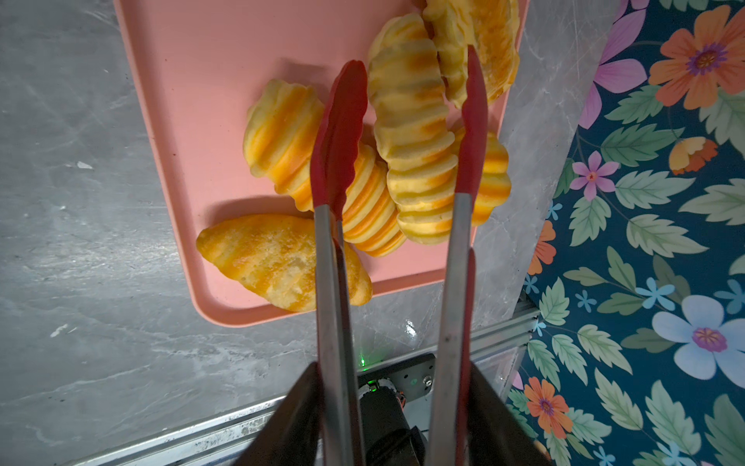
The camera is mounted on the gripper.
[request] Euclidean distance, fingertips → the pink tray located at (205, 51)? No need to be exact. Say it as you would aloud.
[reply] nineteen centimetres
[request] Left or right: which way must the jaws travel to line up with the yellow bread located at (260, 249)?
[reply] left
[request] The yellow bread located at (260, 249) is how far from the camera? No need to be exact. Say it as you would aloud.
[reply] eighteen centimetres
